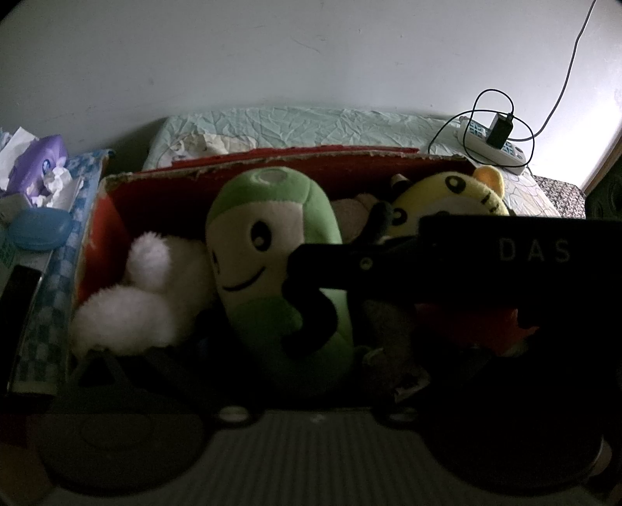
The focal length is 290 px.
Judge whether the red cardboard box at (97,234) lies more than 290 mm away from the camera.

No.

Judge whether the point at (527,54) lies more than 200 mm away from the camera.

Yes.

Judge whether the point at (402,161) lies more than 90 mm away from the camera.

Yes.

